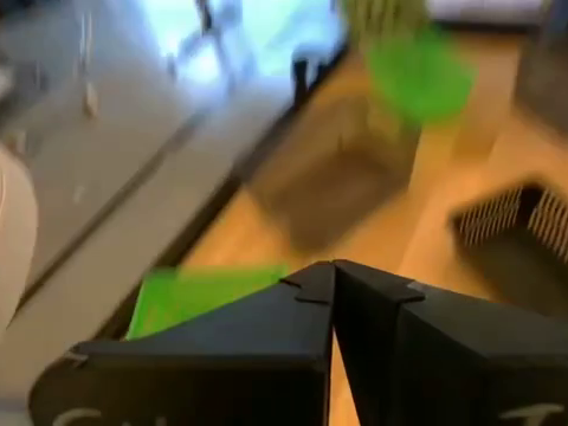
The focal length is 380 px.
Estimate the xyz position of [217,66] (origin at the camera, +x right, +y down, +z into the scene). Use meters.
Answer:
(-0.468, -1.027, 2.707)

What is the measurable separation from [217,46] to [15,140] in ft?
4.96

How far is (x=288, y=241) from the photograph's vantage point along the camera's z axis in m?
0.47

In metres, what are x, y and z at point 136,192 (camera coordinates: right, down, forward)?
(-0.755, -0.106, 1.982)

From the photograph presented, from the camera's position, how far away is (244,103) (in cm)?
232.7

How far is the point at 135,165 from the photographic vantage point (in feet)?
7.02

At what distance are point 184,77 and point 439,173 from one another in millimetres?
2551

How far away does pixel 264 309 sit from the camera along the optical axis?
2.46 inches

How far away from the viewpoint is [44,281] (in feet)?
5.60

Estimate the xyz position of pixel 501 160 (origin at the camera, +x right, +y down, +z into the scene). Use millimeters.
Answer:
(284, -69, 492)

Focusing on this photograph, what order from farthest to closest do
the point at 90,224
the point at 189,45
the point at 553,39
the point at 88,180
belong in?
the point at 189,45 > the point at 88,180 > the point at 90,224 > the point at 553,39

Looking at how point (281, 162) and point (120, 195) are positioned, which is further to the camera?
point (120, 195)

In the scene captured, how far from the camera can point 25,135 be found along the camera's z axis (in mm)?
2602

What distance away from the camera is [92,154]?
2296 mm

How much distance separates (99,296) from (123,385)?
1.75m

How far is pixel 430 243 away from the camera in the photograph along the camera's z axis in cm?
43.4

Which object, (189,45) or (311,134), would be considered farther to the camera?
(189,45)

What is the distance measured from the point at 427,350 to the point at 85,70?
141.98 inches

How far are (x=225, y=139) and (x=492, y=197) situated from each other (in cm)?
186.1

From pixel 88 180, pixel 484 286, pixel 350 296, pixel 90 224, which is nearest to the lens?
pixel 350 296

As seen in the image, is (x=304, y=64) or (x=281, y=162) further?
(x=304, y=64)

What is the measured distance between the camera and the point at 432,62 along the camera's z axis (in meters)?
0.62

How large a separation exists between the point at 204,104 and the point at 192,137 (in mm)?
335
